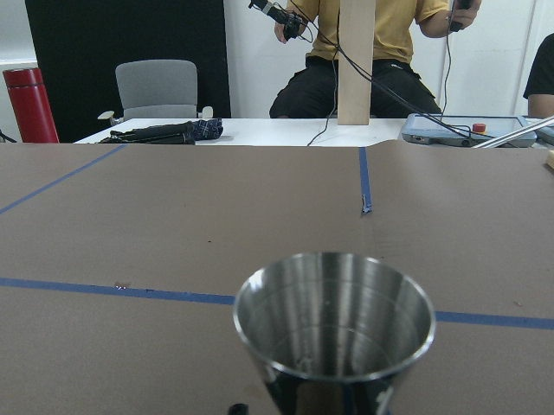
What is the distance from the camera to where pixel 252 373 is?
0.230 m

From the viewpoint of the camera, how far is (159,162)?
1.991ft

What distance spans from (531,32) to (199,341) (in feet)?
8.472

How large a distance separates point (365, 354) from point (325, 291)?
0.070 ft

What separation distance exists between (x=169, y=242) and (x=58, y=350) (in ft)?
0.461

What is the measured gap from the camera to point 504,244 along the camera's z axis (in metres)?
0.349

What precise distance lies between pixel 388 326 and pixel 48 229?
40.0cm

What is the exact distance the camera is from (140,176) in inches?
21.58

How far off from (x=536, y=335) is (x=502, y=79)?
245.3 centimetres

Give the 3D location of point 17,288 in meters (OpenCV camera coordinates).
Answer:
(-0.205, 0.062, 0.316)

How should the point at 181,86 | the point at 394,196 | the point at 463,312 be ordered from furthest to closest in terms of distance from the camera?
the point at 181,86 > the point at 394,196 > the point at 463,312

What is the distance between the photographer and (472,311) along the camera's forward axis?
27.1 cm

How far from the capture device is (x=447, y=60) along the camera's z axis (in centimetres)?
226.8

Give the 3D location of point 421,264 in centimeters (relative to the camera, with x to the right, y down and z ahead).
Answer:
(11.7, 4.4, 32.6)

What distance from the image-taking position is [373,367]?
0.116 metres

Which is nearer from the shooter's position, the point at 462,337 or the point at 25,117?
the point at 462,337

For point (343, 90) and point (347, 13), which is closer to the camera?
point (347, 13)

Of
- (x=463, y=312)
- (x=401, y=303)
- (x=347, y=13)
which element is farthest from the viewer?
(x=347, y=13)

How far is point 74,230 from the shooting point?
407 mm

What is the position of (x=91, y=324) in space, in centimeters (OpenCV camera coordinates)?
(-12.6, 7.8, 27.3)

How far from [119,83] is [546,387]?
7.785 ft

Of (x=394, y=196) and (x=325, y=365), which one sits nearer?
(x=325, y=365)

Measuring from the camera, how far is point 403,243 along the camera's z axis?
1.173 feet
